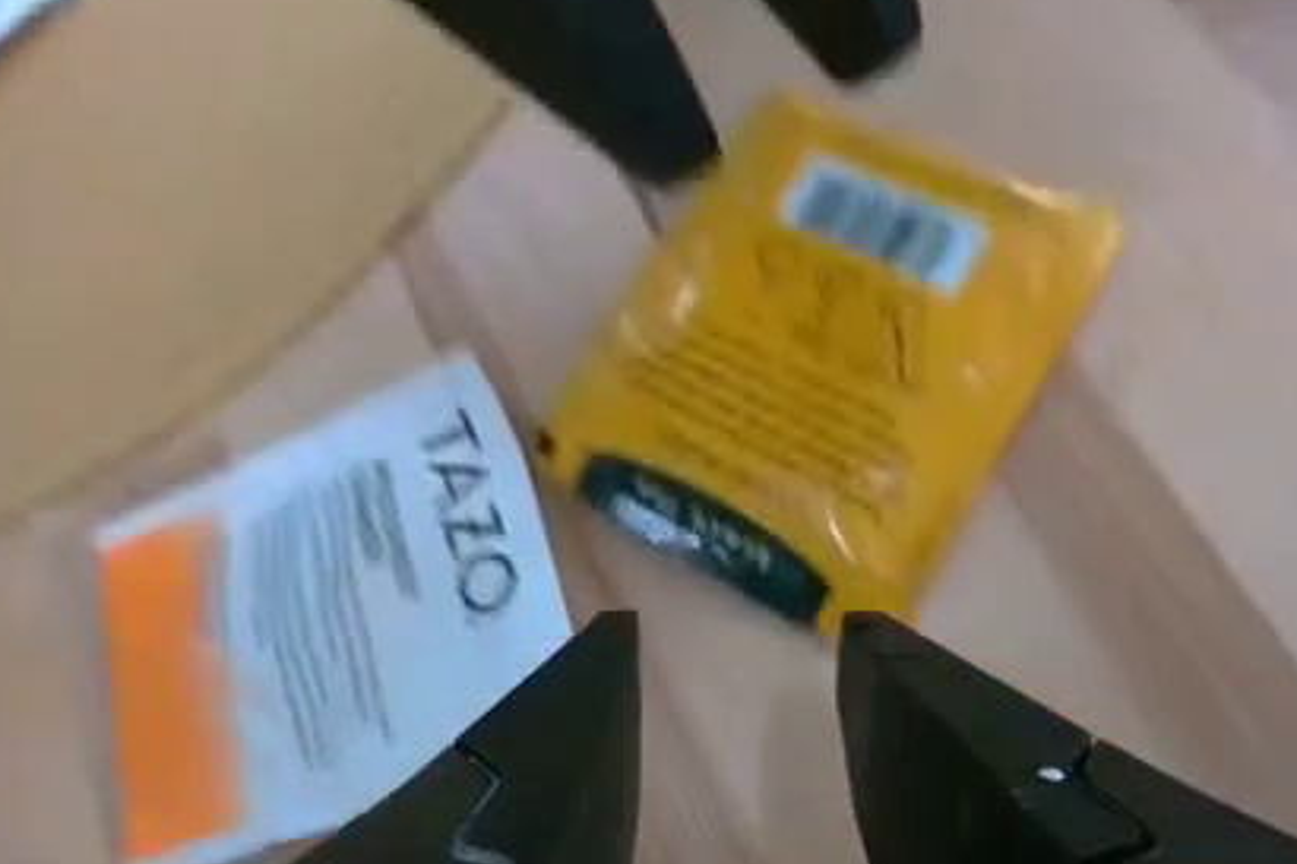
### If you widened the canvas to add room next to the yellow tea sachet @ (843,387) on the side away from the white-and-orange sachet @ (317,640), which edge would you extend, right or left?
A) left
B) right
B

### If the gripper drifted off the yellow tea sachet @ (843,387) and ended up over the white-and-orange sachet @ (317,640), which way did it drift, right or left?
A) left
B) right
A

